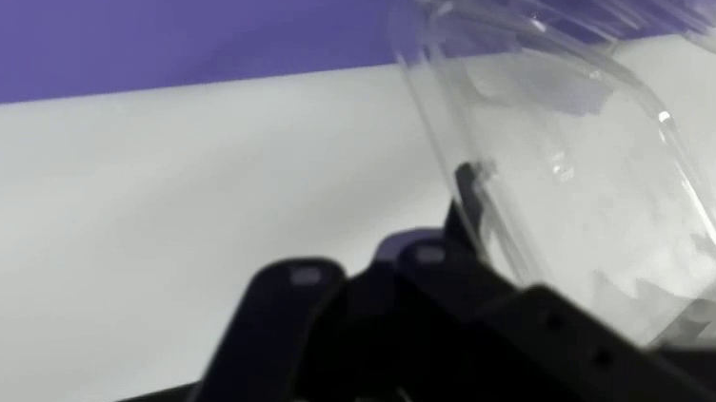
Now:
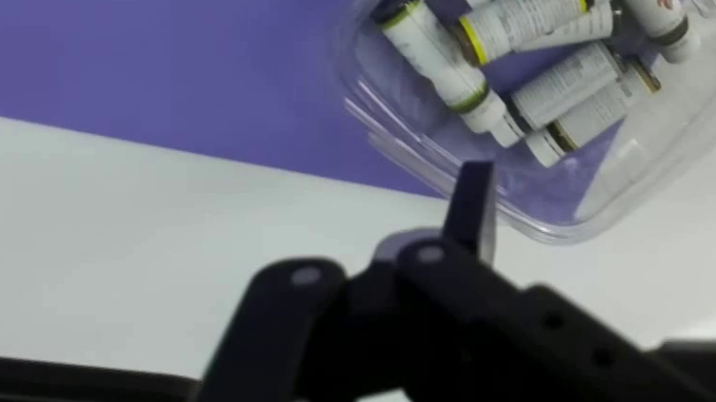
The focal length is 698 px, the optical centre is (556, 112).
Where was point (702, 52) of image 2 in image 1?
out of view
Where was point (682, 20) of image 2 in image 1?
out of view
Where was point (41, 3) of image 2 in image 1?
out of view
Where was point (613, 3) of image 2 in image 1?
out of view
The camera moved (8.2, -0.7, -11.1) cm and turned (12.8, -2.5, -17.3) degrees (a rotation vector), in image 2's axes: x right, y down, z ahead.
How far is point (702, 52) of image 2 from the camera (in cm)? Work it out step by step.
In image 1: out of view, so can't triangulate
Depth ~ 40.2 cm
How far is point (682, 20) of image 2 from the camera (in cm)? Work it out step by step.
In image 1: out of view, so can't triangulate
Depth ~ 35.4 cm
